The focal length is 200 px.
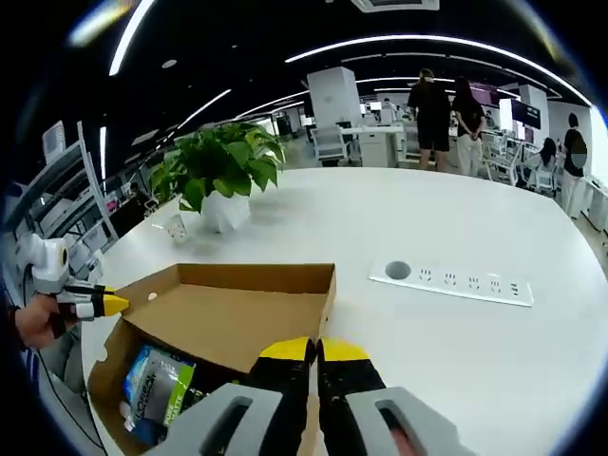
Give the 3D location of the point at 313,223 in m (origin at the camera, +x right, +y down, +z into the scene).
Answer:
(0.001, -0.047, 0.471)

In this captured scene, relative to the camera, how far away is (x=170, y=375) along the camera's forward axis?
0.13m

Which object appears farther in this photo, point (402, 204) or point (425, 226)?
point (402, 204)

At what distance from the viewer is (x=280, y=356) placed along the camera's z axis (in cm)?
8.2

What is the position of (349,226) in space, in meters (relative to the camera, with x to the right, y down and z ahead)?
(0.079, -0.037, 0.431)

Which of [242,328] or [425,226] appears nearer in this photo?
[242,328]

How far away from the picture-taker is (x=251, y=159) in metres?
0.43

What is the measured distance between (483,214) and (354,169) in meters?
0.56

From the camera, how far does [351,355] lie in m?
0.08

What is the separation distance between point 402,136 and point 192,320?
125.26 inches

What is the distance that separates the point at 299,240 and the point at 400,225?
216 mm

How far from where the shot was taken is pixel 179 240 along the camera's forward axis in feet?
1.76

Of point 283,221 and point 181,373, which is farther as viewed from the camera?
point 283,221

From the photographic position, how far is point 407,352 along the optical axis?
18.6 centimetres

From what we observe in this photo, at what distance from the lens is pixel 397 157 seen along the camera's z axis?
2716 mm

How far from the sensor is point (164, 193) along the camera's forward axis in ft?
1.31

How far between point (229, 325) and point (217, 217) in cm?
38.1

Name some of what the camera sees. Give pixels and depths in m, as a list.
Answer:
- broad white table (456, 228): 0.348 m
- white socket strip (451, 280): 0.250 m
